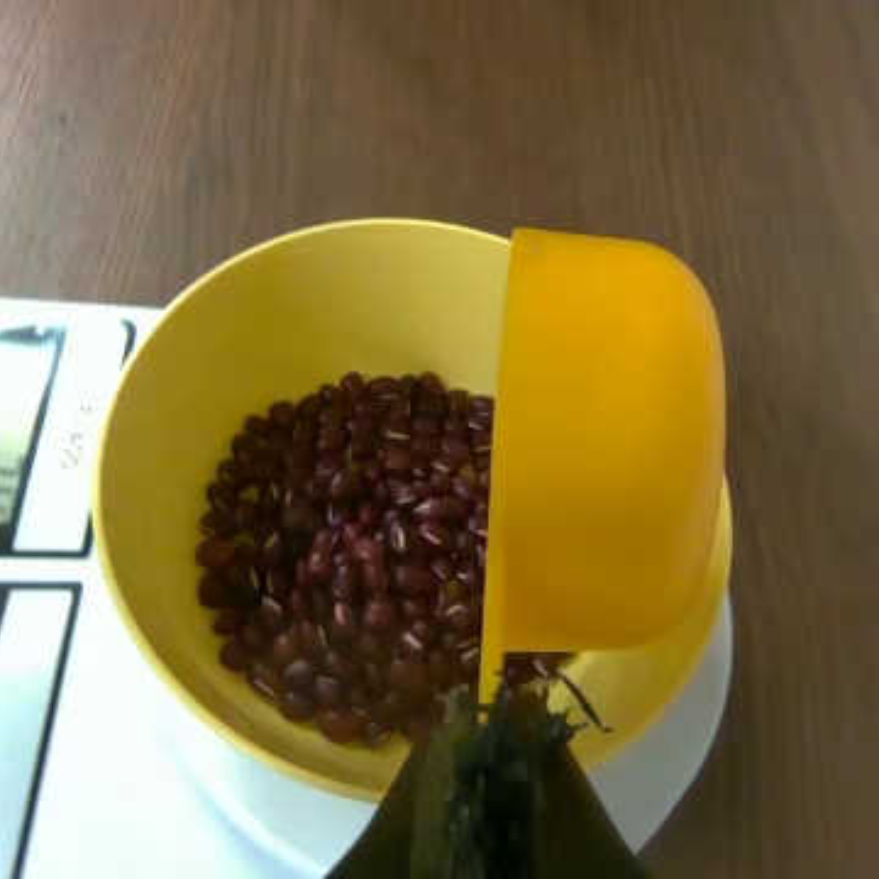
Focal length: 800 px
Width across the scoop seen at x=609, y=426, please. Give it in inches. No need to be exact.
Approximately 1 inch.
